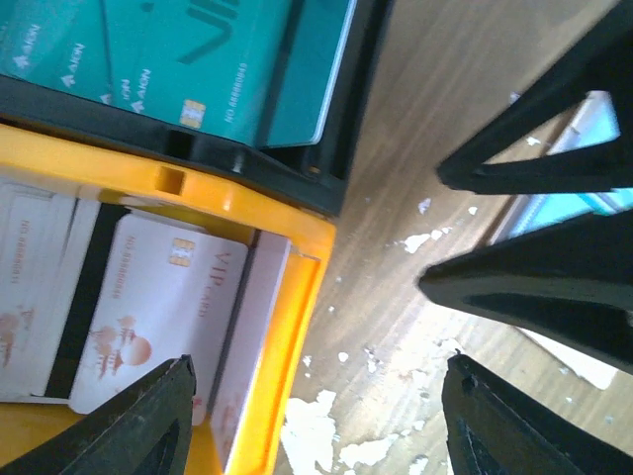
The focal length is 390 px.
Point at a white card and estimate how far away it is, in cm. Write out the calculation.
Position in the image: (172, 277)
Edges: (96, 310), (222, 344)
Size in pixels = √((222 - 96)² + (344 - 310)²) = 131 px
Physical size ≈ 5.4 cm
Distance = focal length · physical size / size in pixels = 390 · 5.4 / 131 = 16.1 cm
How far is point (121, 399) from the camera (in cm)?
7.2
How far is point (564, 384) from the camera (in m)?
0.212
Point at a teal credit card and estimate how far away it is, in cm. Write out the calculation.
Position in the image: (203, 71)
Edges: (145, 38), (272, 73)
Size in pixels = √((272 - 145)² + (73 - 38)²) = 132 px
Physical size ≈ 5.4 cm
Distance = focal length · physical size / size in pixels = 390 · 5.4 / 132 = 16.0 cm
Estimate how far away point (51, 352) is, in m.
0.160
